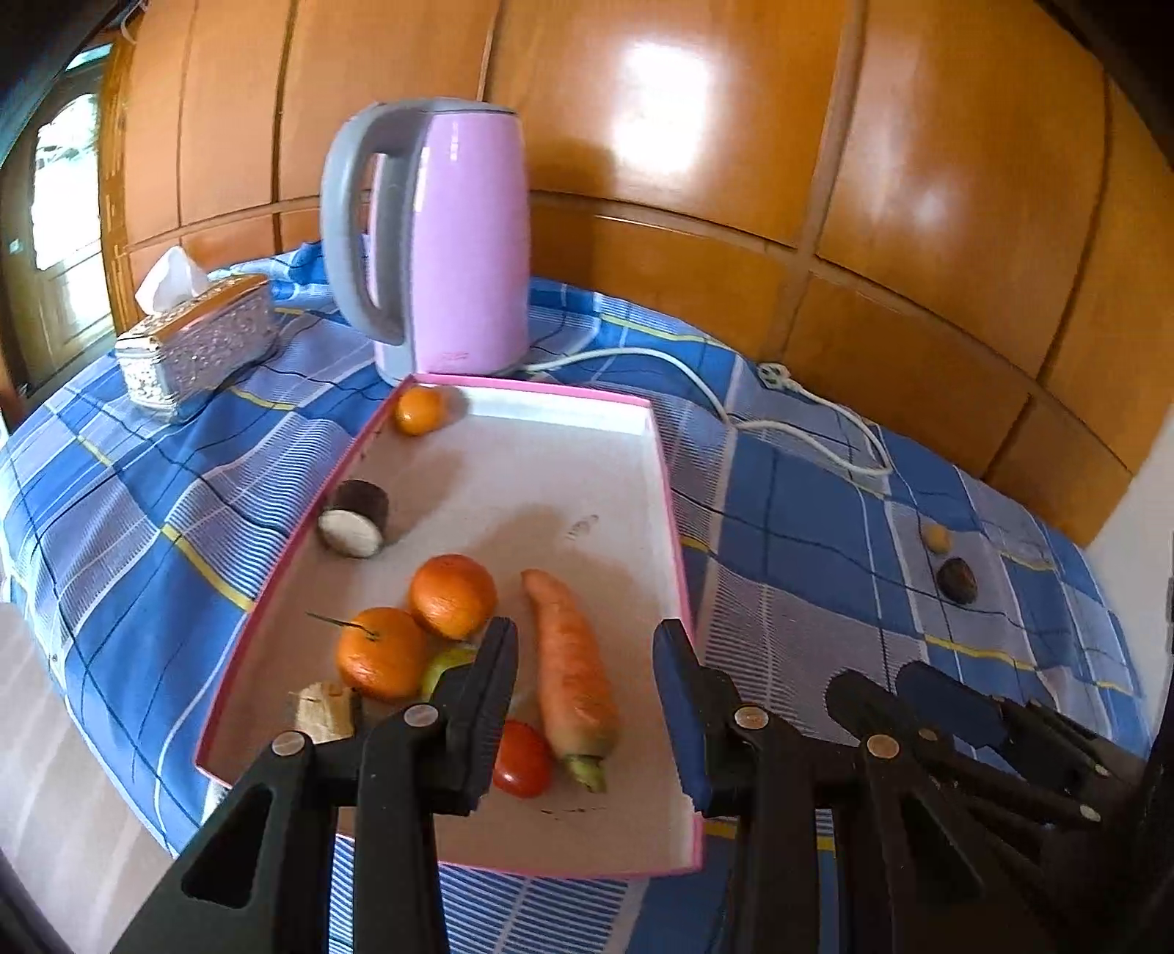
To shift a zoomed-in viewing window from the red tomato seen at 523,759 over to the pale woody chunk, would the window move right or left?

left

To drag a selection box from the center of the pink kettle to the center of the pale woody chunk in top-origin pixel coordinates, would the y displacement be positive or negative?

positive

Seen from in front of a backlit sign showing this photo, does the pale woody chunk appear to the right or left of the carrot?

left

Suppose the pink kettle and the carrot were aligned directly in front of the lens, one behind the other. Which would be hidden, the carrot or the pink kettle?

the pink kettle

